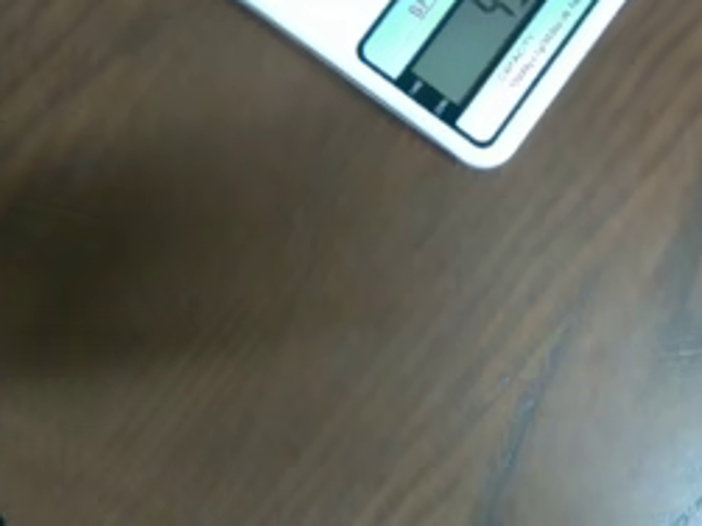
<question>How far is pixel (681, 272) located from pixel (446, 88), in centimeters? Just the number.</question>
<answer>10.2</answer>
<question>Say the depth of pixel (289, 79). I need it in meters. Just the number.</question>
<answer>0.327</answer>
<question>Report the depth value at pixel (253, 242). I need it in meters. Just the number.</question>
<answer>0.323</answer>
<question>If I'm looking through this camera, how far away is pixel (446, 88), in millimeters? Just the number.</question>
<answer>301</answer>
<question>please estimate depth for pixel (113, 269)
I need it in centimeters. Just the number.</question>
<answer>32.8</answer>
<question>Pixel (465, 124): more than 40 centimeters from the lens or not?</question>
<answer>nope</answer>
